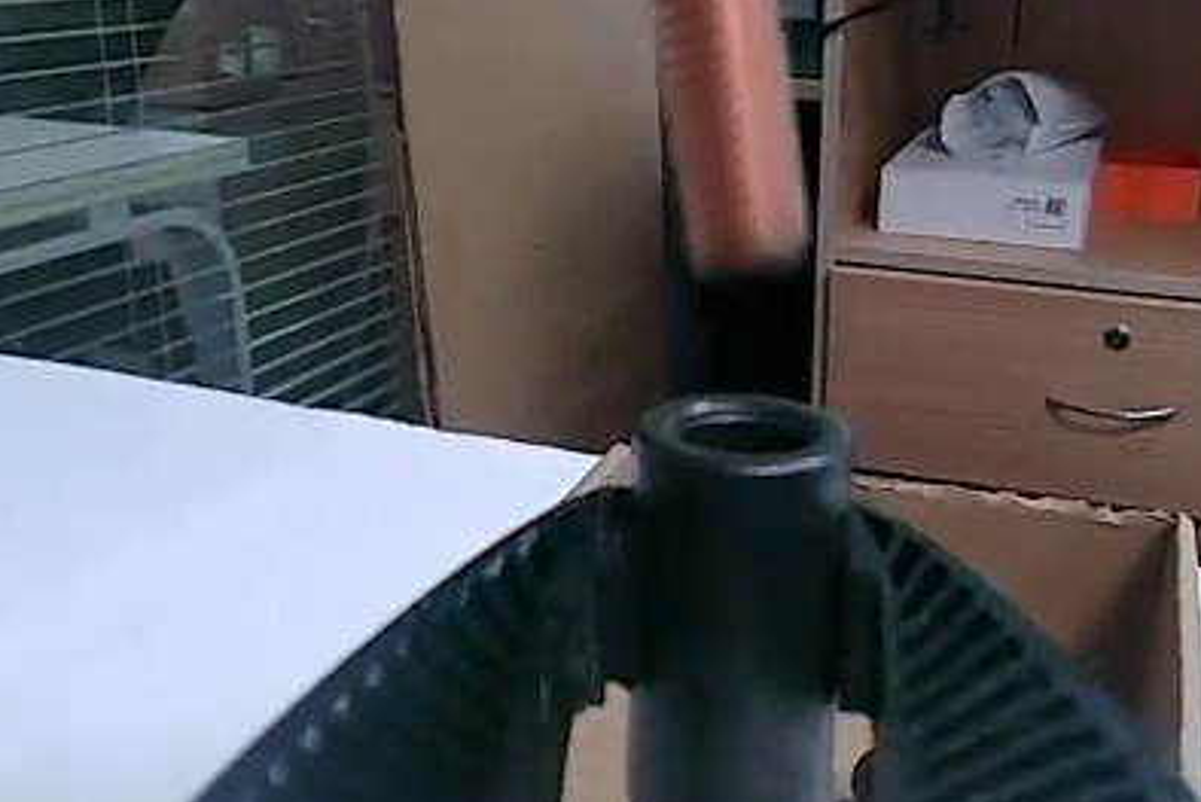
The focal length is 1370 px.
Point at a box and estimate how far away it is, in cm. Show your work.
Pixel: (1013, 202)
Endpoints: (882, 186), (1089, 194)
Size in pixels = √((1089 − 882)² + (194 − 186)²) = 207 px
Physical size ≈ 14.9 cm
Distance = focal length × physical size ÷ size in pixels = 1370 × 14.9 ÷ 207 = 98.6 cm
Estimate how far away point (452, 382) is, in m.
0.958
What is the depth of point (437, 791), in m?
0.092
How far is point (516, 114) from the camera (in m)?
1.001
